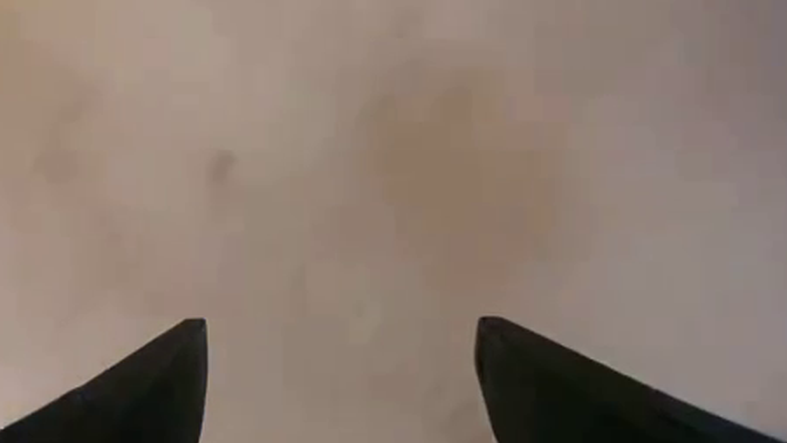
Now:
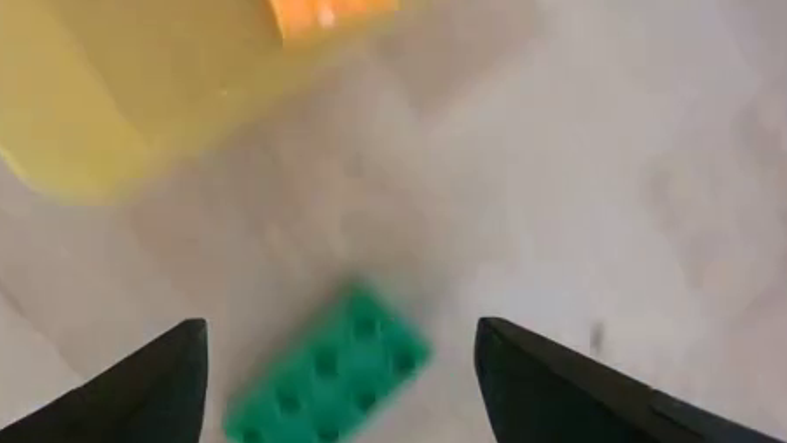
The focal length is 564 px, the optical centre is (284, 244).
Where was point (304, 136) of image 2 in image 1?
out of view
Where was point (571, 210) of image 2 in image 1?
[151, 61]
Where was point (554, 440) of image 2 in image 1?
on the gripper
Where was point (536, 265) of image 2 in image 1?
[138, 125]
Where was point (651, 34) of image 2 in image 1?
out of view
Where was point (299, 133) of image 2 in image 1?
out of view
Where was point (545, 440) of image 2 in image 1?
on the gripper
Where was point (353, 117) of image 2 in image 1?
out of view
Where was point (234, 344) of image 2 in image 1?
out of view
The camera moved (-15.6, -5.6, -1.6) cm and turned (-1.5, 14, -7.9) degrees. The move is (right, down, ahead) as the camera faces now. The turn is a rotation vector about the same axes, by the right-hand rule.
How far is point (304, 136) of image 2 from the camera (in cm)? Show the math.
Match in image 1: out of view, so can't triangulate
Depth ≈ 16.4 cm
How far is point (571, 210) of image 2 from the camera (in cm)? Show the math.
Match in image 1: (151, 61)
Lens distortion: small
Without the rotation = (151, 61) rotated by (1.5, -14, 7.9) degrees = (23, -1)
Disparity in x = 23 - 571 = -548 px
Pixels from centre = 23 - 284 = -261 px
Depth = (focal length × move right - pixels from centre × move ahead) / disparity = (564 × (-15.6) - (-261) × (-1.6)) / (-548) = (-8798.4 - 417.6) / (-548) = -9216 / (-548) = 16.8 cm
